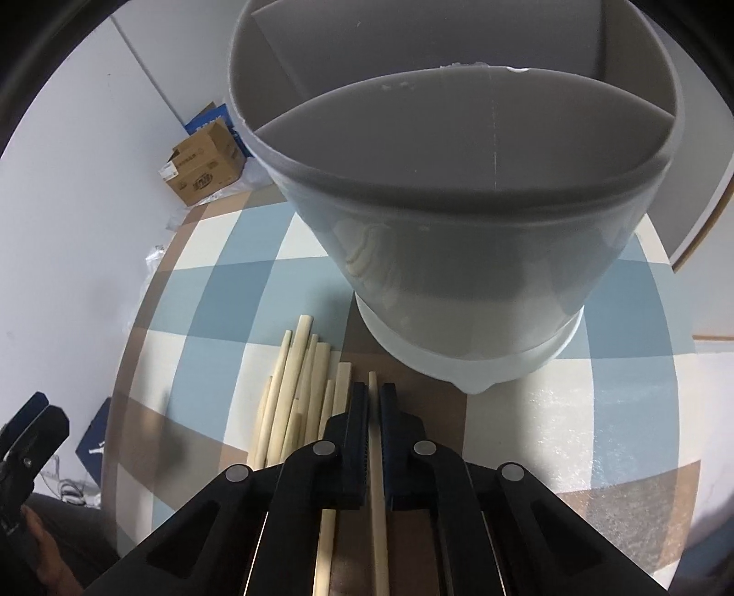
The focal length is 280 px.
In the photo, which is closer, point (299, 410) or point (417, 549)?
point (417, 549)

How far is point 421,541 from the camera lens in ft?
0.288

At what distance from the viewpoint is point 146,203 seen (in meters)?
0.712

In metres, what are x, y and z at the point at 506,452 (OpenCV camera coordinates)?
(0.054, 0.055, 0.097)

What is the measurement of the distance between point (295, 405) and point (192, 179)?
3.357 ft

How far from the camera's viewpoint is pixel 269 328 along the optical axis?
0.153 meters

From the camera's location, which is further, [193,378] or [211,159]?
[211,159]

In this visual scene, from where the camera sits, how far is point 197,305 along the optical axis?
177mm

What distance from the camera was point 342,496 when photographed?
6.4 cm

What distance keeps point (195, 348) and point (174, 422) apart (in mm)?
52

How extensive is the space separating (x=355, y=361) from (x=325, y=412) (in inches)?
1.10

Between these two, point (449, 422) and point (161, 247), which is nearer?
point (449, 422)

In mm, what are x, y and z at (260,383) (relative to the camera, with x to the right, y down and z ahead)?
(-60, 35, 139)

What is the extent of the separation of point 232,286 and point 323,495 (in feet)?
0.509

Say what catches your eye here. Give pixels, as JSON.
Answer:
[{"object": "holder", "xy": [459, 257]}]

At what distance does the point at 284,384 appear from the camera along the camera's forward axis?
131 mm

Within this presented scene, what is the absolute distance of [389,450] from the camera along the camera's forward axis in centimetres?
7.9

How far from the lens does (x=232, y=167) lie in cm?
78.5
